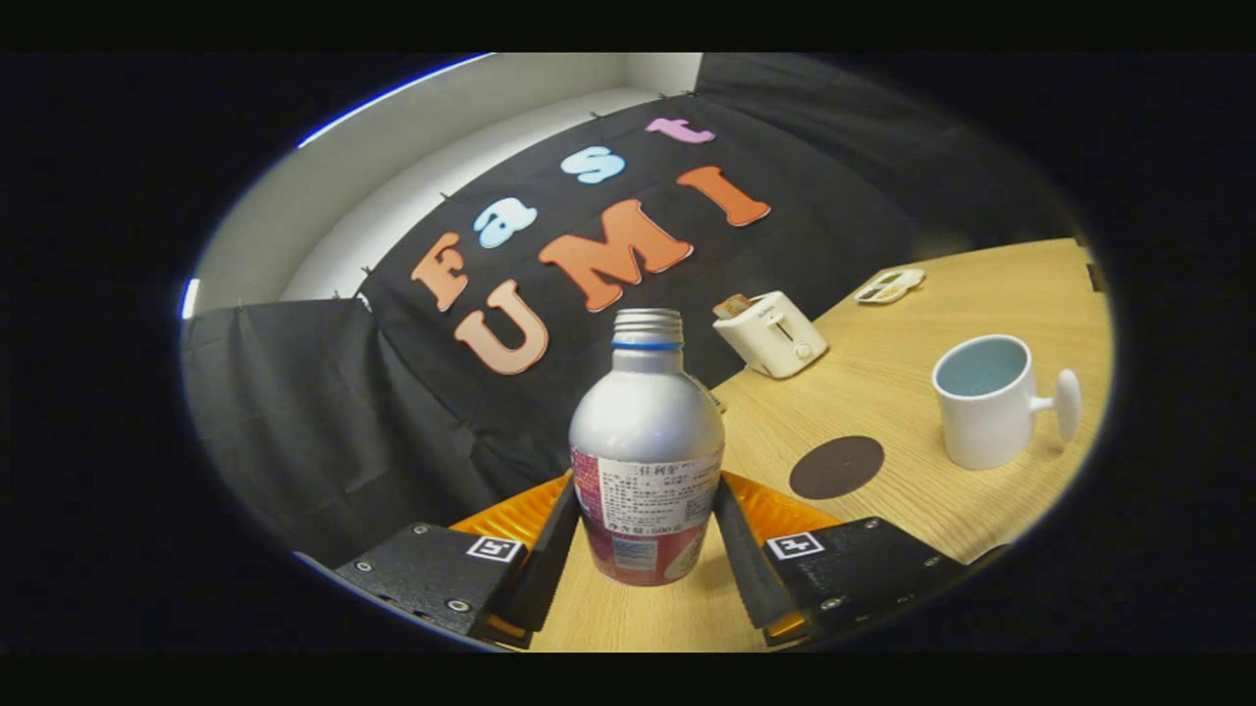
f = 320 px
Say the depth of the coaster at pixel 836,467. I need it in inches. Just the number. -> 9.3
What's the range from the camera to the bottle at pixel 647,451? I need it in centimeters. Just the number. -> 10.3
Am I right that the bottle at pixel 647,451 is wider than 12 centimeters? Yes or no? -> No
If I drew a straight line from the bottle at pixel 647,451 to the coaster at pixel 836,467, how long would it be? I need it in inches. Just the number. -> 9.2
